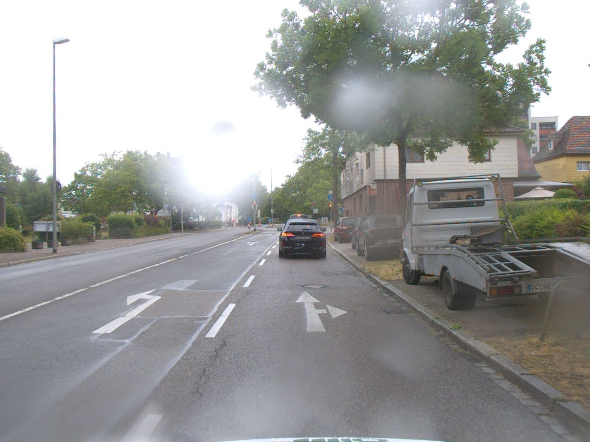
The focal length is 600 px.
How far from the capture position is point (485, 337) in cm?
722

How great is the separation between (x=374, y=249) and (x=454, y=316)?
11616 mm

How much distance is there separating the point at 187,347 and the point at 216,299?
162 inches

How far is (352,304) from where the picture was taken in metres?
10.7

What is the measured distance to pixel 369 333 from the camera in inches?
315

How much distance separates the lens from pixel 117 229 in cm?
5102

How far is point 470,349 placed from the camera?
7.08 metres

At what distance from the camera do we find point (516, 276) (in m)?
7.82

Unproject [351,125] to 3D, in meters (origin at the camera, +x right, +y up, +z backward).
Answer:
(1.71, 2.76, -17.96)

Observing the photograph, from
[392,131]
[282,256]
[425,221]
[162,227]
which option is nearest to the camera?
[425,221]

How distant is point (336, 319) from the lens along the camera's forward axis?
9210mm

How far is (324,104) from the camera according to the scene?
604 inches

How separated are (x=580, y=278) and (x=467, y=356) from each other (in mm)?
2194

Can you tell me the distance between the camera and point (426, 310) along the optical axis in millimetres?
9644

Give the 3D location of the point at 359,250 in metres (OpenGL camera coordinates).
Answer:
(2.57, -1.11, -23.49)

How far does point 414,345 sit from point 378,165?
3355cm

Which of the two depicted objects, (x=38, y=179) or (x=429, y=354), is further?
(x=38, y=179)

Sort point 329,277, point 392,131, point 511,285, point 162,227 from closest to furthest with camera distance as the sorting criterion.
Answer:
point 511,285, point 329,277, point 392,131, point 162,227

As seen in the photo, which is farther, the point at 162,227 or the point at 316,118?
the point at 162,227

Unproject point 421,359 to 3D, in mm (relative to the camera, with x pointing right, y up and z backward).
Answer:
(1391, -1458, -6536)

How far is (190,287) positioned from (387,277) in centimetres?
469

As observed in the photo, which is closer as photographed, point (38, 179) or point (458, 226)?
point (458, 226)

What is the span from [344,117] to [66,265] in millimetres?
10573
